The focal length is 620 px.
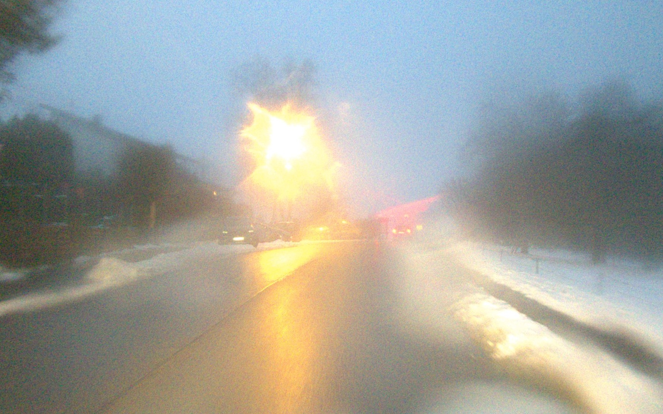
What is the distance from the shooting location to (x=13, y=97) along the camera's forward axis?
1701 centimetres

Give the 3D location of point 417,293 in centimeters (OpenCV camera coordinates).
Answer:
(170, 162, 1211)

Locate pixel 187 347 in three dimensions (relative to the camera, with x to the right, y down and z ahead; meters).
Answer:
(-1.64, 1.53, 7.08)

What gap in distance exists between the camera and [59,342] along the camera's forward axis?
7317mm

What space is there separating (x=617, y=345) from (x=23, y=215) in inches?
532

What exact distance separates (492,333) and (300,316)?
2996 millimetres

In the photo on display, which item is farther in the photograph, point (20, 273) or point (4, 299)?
point (20, 273)

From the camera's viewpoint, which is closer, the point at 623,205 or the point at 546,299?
the point at 546,299

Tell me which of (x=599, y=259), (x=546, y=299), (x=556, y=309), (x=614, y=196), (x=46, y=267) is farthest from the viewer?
(x=599, y=259)

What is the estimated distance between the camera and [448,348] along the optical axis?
280 inches

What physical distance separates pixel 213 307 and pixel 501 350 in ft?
16.4

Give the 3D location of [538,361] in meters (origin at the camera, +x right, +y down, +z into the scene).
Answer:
(2.00, 1.42, 5.87)

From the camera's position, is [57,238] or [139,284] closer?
[139,284]

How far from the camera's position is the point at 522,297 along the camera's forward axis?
35.6 ft

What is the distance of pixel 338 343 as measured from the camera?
295 inches

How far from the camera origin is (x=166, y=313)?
9496mm

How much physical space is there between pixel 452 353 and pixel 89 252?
49.7ft

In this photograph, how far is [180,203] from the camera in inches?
1341

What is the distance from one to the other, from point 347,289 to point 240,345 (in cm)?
593

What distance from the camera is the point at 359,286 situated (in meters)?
13.2

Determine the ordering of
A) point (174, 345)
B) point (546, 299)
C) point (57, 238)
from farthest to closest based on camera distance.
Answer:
1. point (57, 238)
2. point (546, 299)
3. point (174, 345)

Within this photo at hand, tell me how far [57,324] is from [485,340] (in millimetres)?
5760

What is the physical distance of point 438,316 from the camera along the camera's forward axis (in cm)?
946
